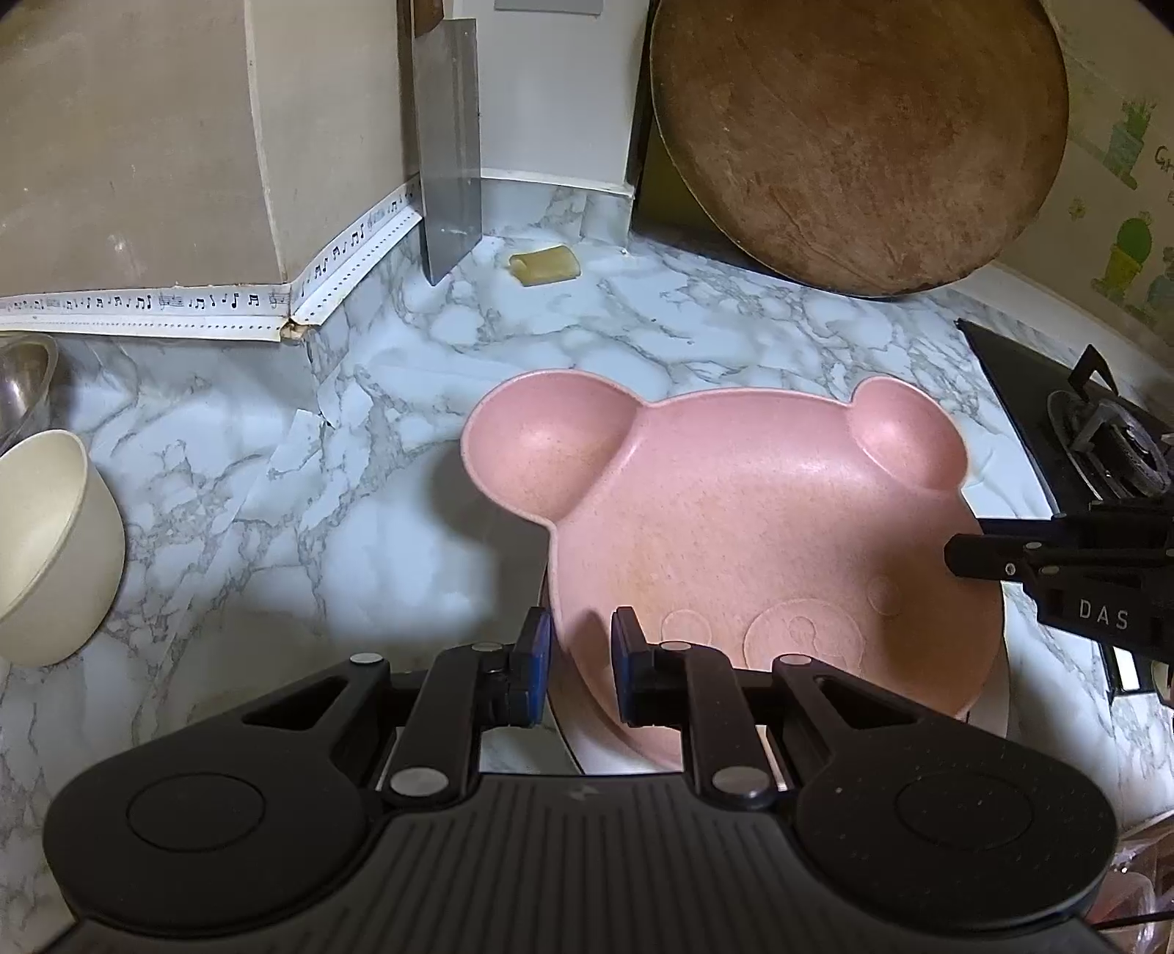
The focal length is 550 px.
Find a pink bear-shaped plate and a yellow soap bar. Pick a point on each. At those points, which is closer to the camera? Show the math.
Pink bear-shaped plate: pixel (742, 529), depth ≈ 21.4 cm
Yellow soap bar: pixel (545, 265), depth ≈ 38.4 cm
Comparison: 21.4 < 38.4
Answer: pink bear-shaped plate
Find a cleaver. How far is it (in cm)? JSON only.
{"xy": [448, 147], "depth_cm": 32.6}
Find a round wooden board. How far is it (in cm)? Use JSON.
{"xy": [859, 140], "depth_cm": 32.7}
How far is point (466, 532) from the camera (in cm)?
24.3
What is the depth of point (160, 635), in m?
0.186
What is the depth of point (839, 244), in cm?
40.7
